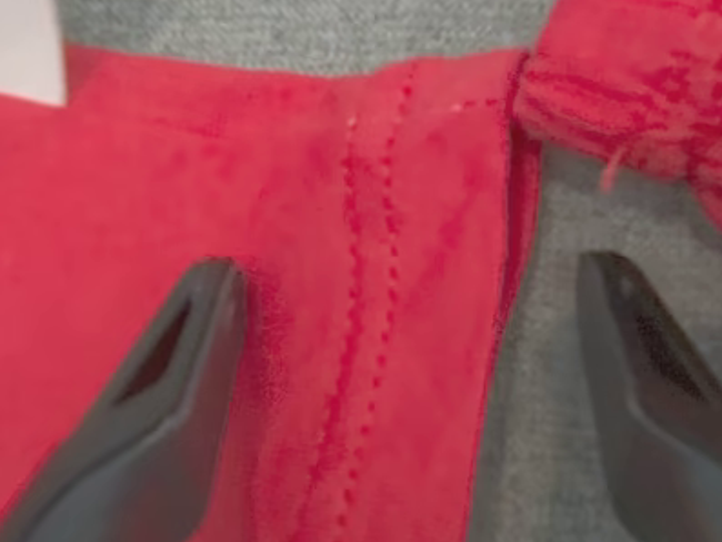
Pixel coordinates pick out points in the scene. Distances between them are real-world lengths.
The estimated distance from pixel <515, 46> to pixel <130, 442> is six centimetres.
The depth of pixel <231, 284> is ten centimetres.
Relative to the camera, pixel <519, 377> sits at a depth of ten centimetres.
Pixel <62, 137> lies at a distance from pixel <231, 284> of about three centimetres.
